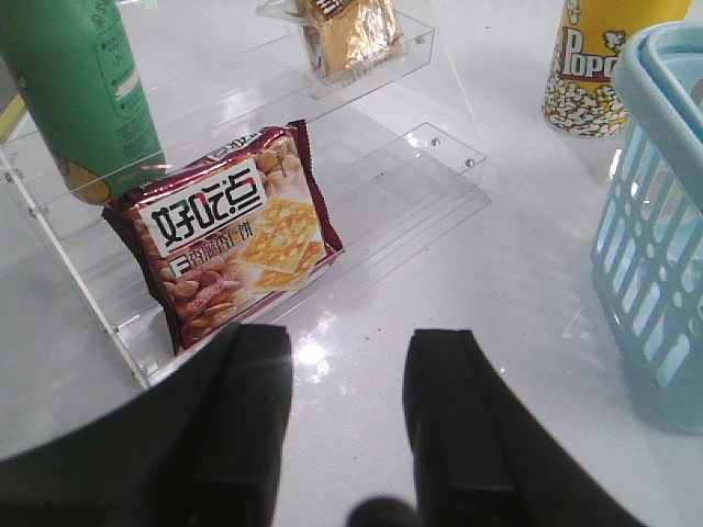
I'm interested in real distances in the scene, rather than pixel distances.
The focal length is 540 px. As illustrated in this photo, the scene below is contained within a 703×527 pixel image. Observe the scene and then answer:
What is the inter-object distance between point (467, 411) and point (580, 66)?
1.719ft

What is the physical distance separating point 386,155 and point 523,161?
140 millimetres

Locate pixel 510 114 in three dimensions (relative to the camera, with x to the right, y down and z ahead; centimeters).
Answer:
(17.8, -14.0, 61.0)

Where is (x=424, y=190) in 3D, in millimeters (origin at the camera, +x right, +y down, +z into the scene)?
(70, -47, 524)

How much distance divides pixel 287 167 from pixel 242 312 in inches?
4.32

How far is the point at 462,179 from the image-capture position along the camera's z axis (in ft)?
1.750

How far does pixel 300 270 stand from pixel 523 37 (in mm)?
511

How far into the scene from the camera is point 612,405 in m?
0.371

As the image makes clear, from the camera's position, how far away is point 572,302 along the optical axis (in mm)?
429

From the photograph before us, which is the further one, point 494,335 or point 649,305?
point 494,335

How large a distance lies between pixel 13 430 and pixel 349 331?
0.772ft

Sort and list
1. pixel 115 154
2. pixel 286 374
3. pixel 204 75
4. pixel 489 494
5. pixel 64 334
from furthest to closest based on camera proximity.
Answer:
pixel 204 75, pixel 64 334, pixel 115 154, pixel 286 374, pixel 489 494

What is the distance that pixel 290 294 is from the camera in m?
0.425

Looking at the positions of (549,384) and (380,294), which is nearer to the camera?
(549,384)

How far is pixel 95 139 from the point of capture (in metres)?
0.324

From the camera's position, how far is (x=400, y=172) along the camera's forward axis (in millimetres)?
542

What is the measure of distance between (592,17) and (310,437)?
1.418 ft

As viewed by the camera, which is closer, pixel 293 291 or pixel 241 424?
pixel 241 424

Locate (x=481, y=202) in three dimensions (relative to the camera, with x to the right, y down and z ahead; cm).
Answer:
(12.2, -3.5, 51.1)

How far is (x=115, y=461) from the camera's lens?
0.219 ft

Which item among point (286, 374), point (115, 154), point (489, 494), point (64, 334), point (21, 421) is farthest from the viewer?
point (64, 334)

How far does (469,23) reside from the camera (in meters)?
0.760

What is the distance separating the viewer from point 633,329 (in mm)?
377
